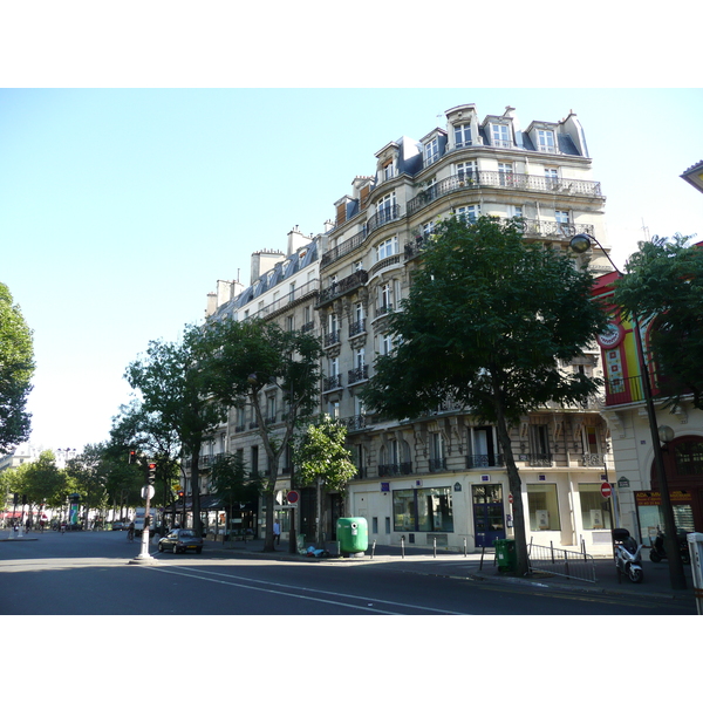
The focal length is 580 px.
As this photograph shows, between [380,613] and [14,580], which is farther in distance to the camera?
[14,580]

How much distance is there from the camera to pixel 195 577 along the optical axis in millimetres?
17109

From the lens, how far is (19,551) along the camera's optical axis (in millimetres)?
32375

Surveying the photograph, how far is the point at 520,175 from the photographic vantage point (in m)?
31.2

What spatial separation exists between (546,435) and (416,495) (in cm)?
754

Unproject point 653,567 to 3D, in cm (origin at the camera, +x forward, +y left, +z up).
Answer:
(1877, -975, -699)

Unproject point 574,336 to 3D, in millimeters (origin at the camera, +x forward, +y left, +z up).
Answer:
(16875, -6488, 426)

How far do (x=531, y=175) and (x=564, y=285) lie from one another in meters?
16.8

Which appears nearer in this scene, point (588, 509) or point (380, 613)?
point (380, 613)

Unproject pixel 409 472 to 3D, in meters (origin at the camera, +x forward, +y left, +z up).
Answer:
(31.67, -3.16, -6.62)

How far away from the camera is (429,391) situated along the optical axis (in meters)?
19.2

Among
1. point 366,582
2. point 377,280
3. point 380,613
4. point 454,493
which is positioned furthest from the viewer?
point 377,280

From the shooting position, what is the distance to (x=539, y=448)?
2898cm

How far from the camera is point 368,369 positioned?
3475 centimetres

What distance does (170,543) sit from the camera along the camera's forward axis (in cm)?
3191

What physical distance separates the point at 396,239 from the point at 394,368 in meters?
17.4

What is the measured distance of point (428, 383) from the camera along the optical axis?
18.4 meters

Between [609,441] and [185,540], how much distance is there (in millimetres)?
23362

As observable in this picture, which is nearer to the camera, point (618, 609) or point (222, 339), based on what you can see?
point (618, 609)

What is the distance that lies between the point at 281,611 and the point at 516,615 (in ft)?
13.5

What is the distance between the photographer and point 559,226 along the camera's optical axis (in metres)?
31.0

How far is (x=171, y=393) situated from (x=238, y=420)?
30.5ft

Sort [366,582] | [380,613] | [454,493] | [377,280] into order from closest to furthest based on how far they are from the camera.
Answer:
[380,613], [366,582], [454,493], [377,280]
